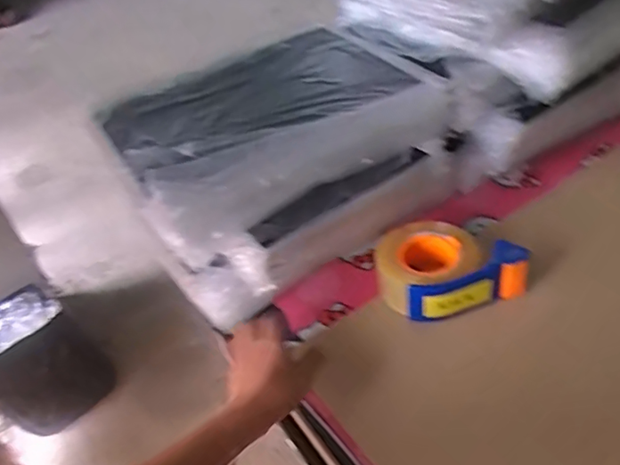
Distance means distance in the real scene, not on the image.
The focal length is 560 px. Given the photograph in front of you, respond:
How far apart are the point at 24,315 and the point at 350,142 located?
1.233m

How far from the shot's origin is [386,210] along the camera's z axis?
0.733m

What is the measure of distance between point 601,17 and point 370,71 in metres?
0.296

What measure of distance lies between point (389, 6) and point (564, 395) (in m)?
0.531

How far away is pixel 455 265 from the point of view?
0.671 metres

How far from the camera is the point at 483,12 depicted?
2.145 feet

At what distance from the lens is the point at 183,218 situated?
601 millimetres

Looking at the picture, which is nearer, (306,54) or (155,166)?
(155,166)

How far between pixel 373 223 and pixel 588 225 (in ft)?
0.911

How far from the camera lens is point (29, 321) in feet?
5.092

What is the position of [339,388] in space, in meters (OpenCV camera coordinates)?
(0.030, 0.158, 0.567)

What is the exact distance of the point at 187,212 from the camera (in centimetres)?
60.0

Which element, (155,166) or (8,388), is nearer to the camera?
(155,166)

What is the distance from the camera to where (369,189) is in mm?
689

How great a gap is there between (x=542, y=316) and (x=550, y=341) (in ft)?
0.113

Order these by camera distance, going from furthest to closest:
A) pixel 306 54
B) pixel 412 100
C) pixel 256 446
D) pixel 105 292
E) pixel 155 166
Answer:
pixel 105 292 → pixel 256 446 → pixel 306 54 → pixel 412 100 → pixel 155 166

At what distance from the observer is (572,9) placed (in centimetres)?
67.7

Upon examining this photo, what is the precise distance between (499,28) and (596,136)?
1.135 feet

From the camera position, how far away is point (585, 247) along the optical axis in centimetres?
70.7

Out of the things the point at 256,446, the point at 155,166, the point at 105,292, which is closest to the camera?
the point at 155,166

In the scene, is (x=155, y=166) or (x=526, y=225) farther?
(x=526, y=225)

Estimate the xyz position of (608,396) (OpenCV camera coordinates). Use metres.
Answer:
(0.303, 0.166, 0.570)

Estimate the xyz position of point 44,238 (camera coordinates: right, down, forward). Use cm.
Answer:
(-115.1, 2.5, 243.4)
